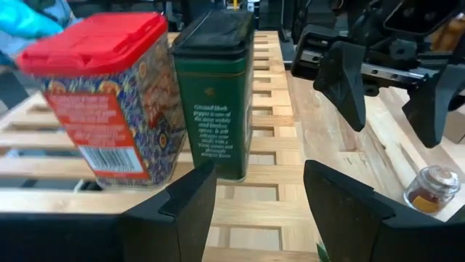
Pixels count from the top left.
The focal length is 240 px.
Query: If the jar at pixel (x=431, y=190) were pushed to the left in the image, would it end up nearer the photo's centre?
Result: yes
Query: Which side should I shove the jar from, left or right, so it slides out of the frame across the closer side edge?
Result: left
